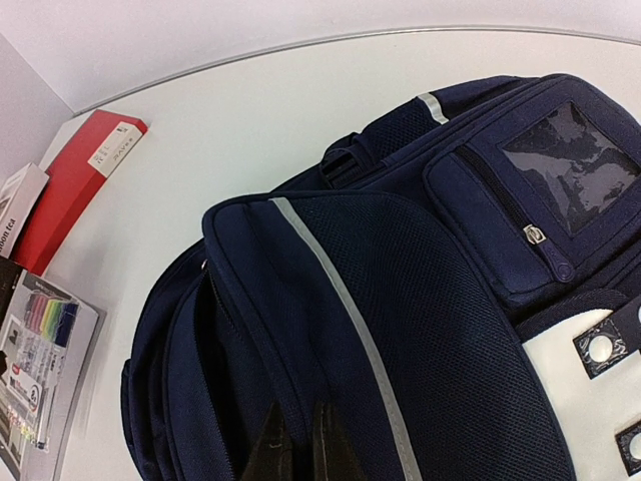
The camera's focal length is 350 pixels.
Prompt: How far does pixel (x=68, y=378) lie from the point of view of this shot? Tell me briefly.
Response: Its depth is about 10.8 inches.

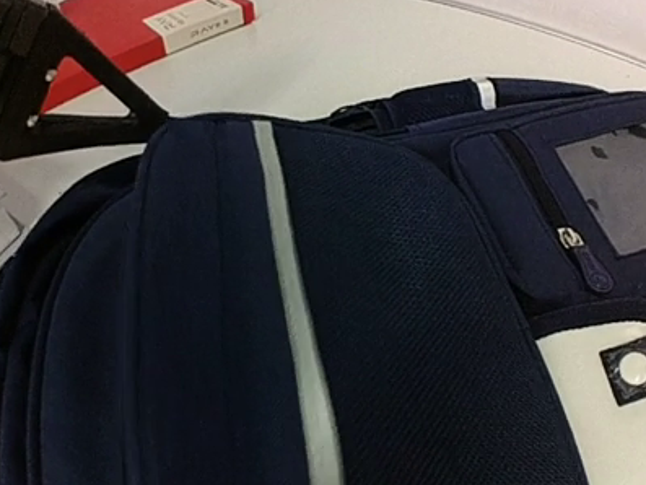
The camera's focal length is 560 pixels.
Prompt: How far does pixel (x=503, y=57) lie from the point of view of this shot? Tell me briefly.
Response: Its depth is about 18.1 inches.

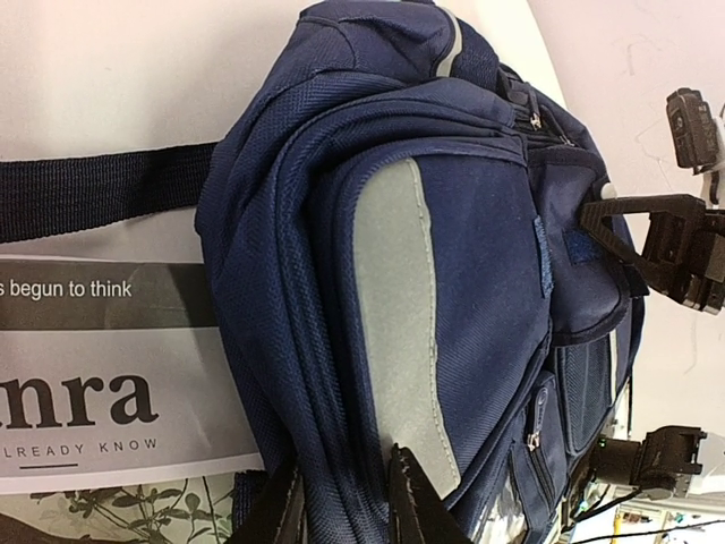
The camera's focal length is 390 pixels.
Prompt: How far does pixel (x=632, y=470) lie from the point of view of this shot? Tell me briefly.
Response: Its depth is about 13.1 inches.

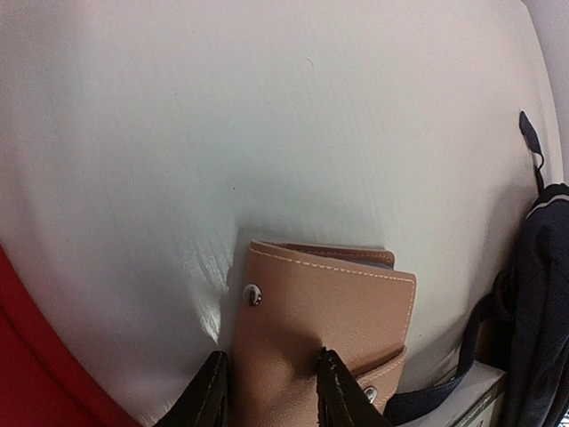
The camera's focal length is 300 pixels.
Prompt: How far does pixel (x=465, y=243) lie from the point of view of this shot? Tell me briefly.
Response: Its depth is about 6.8 inches.

